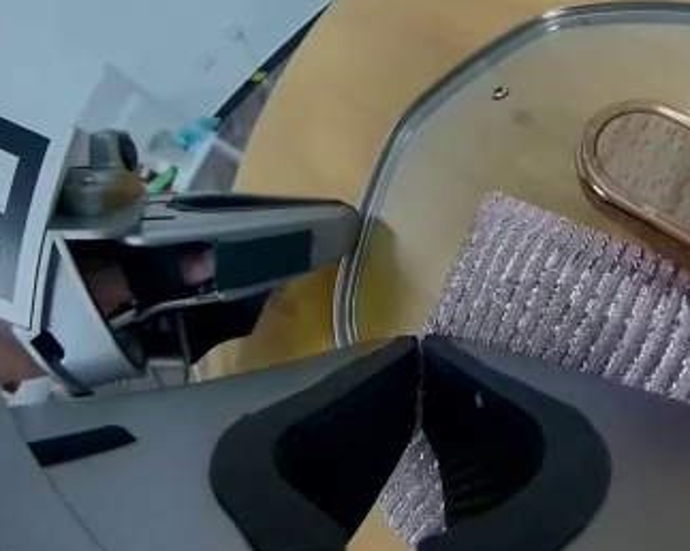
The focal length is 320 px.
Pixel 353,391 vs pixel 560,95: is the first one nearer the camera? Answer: yes
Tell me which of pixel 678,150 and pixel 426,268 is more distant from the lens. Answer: Between pixel 678,150 and pixel 426,268, the greater distance from the camera belongs to pixel 426,268.
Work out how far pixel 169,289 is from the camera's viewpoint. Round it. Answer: The image puts pixel 169,289 at a depth of 0.12m.
